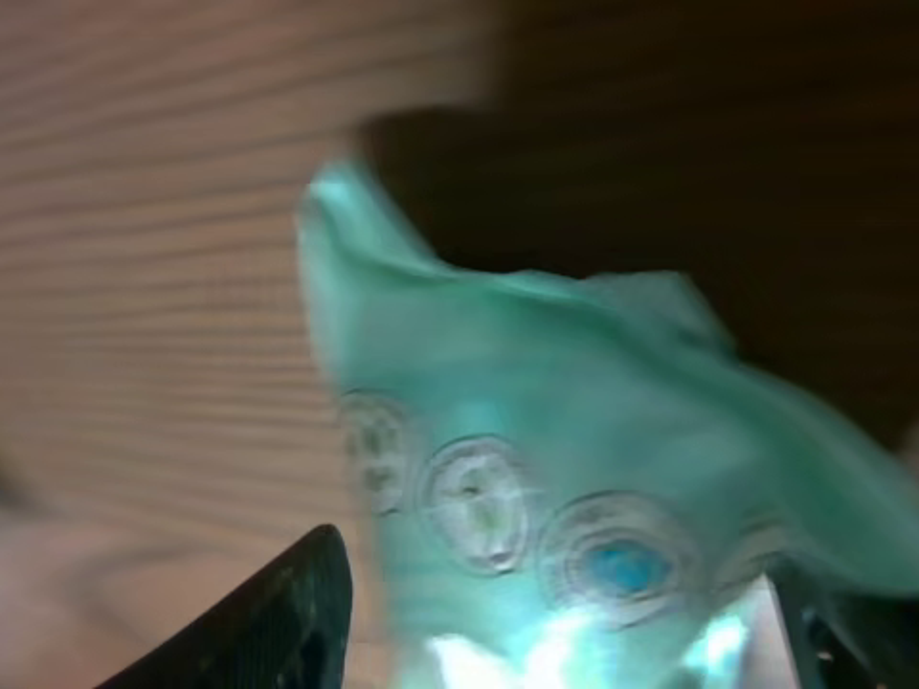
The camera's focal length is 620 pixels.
Prompt: How far does the camera sit from the teal packet at (575, 460), in inches? Tell me briefly.
Response: Looks like 3.2 inches.

Prompt: Compute the x-y correction (gripper frame, no approach) needed to point the gripper at the teal packet at (575, 460). (Unit: inches) Answer in a sentence.
Response: The offset is 0.1 inches right and 0.9 inches up.

